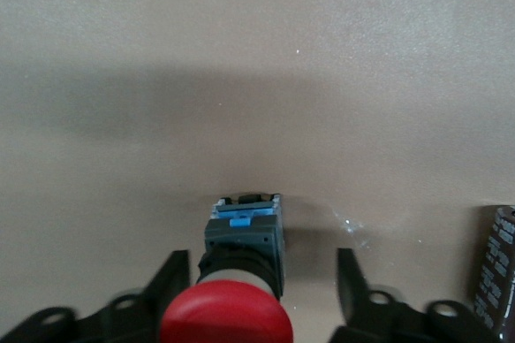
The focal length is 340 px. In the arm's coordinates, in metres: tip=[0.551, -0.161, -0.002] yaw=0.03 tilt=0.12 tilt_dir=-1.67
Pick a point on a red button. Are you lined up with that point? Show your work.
Red button: pixel (226, 315)
Where the gripper would land: (265, 256)
Error right in the image ~ -0.004 m
Error up in the image ~ 0.026 m (measured parallel to the ground, though from here the point appears below the landing spot)
Image right, in the arm's axes = (cos(yaw), sin(yaw)) = (cos(0.03), sin(0.03)) = (1.000, 0.030)
Image up, in the arm's axes = (-sin(yaw), cos(yaw)) = (-0.030, 1.000)
Move = error right * image right + error up * image up = -0.004 * (1.000, 0.030) + 0.026 * (-0.030, 1.000) = (-0.005, 0.026) m
Target = tip + move = (0.551, -0.161) + (-0.005, 0.026) = (0.546, -0.135) m
Length of the move = sqrt((-0.005)**2 + 0.026**2) = 0.026 m
Lined up (within 0.02 m)? 0.026 >= 0.02, so no
